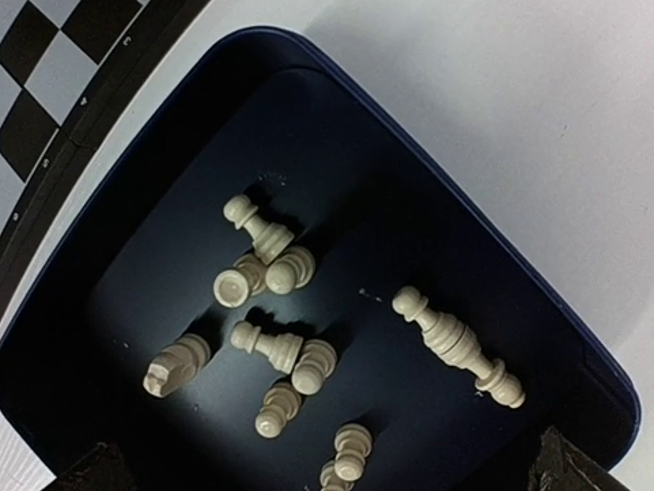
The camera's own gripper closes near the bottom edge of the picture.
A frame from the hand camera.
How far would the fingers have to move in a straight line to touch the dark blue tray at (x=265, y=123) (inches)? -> 5.3 inches.
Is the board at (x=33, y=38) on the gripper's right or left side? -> Left.
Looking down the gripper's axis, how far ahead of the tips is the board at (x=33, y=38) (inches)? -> 5.5 inches.
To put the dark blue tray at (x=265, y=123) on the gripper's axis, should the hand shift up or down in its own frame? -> Up.
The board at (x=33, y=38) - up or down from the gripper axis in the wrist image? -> Up.
